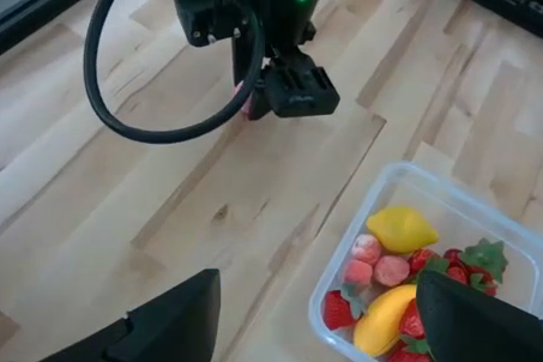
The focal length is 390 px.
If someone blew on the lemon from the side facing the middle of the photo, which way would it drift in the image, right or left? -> right
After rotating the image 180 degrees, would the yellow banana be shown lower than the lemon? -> no
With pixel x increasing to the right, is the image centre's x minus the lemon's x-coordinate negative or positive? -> negative
